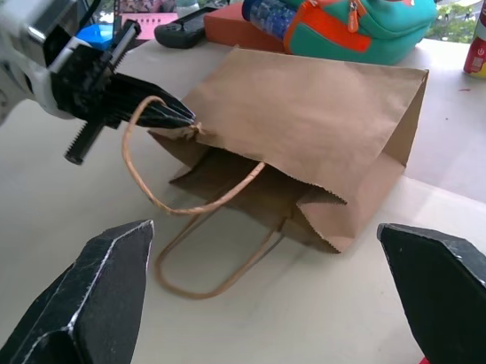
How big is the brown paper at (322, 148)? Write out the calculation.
Real size ~ 20.0 cm
Edges: (200, 122), (403, 166)
Size in pixels = sqrt((403 - 200)**2 + (166 - 122)**2) = 208 px
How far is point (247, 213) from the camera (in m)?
0.326
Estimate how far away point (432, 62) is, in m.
0.518
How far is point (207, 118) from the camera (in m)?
0.318
